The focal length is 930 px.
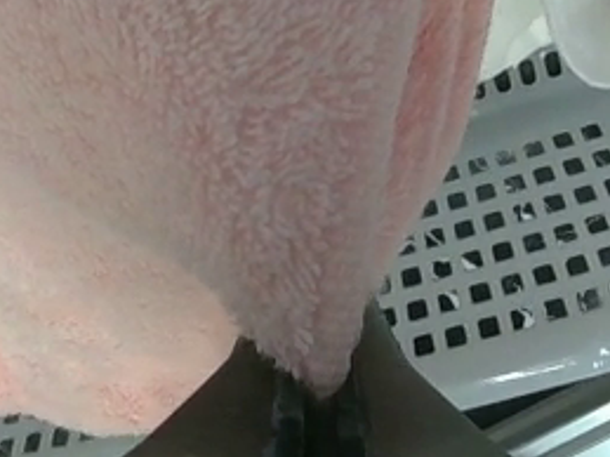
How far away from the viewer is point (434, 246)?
0.311 m

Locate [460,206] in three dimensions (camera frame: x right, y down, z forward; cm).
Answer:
(5.5, -0.8, 32.3)

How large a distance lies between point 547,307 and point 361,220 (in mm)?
191

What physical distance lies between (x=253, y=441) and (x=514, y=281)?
222mm

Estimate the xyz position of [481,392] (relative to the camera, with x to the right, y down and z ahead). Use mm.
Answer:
(52, 48, 274)

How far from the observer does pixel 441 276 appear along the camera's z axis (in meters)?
0.303

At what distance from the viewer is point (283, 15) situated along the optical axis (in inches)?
4.17

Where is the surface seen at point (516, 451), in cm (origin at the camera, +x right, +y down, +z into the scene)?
(9.9, 10.4, 43.5)

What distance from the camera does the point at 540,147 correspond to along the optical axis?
32.3 cm

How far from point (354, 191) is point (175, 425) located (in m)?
0.033

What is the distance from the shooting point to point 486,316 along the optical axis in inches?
11.27

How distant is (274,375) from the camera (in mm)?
102

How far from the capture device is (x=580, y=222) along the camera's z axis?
0.296 m

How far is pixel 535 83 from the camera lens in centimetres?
33.0

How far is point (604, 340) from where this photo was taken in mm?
267

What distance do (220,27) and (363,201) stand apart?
27mm
